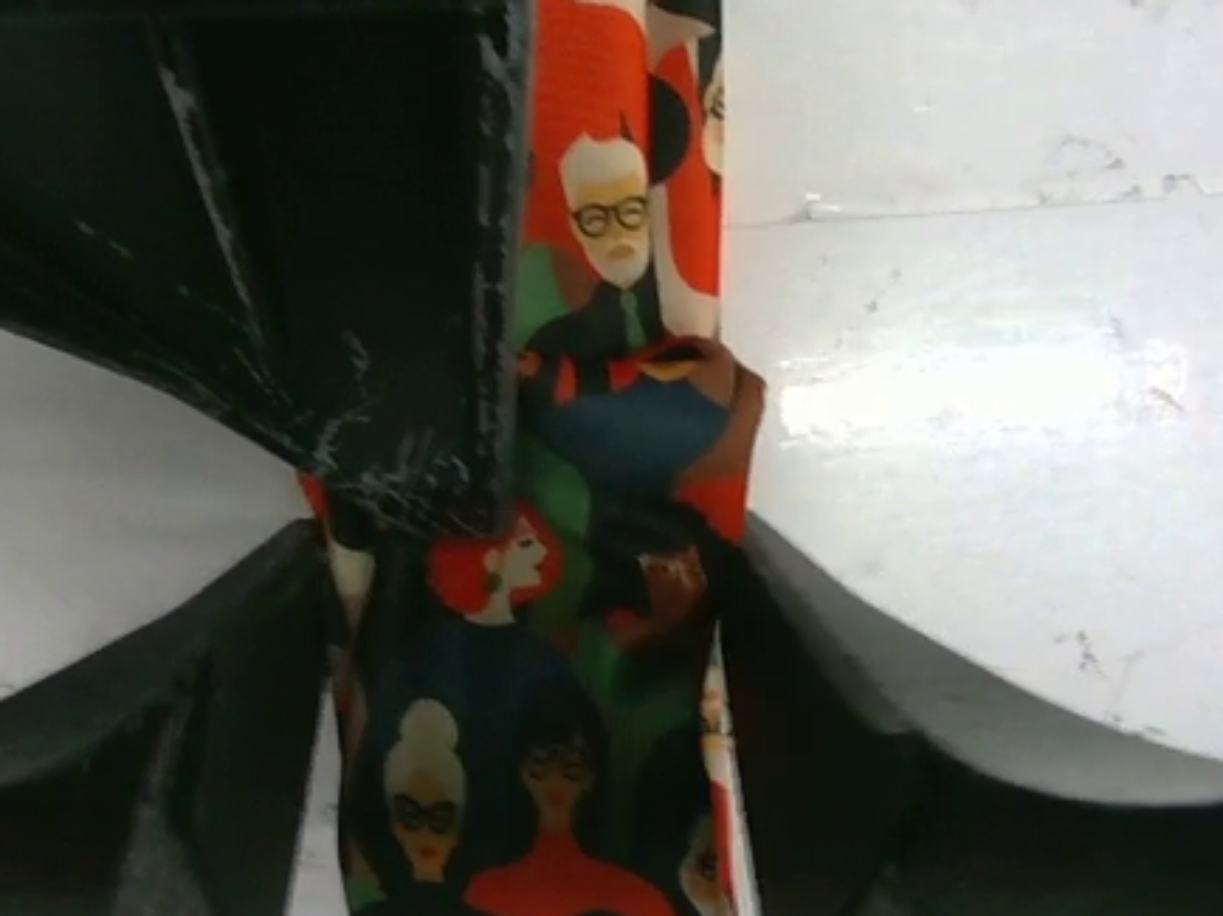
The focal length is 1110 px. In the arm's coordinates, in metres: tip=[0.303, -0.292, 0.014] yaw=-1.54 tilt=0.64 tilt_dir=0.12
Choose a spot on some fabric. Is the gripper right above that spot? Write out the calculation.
Fabric: pixel (528, 683)
Spot straight below the gripper: (522, 537)
Offset right in the picture ≈ 0.002 m
Offset up in the picture ≈ -0.008 m
Picture right, in the arm's axes = (cos(yaw), sin(yaw)) = (cos(-1.54), sin(-1.54)) = (0.031, -1.000)
Picture up, in the arm's axes = (-sin(yaw), cos(yaw)) = (1.000, 0.031)
Move = offset right × picture right + offset up × picture up = 0.002 × (0.031, -1.000) + (-0.008) × (1.000, 0.031) = (-0.008, -0.002) m
Target = tip + move = (0.303, -0.292) + (-0.008, -0.002) = (0.295, -0.294) m
Length of the move = √((-0.008)² + (-0.002)²) = 0.008 m
Lined up (within 0.02 m)? 0.008 < 0.02, so yes
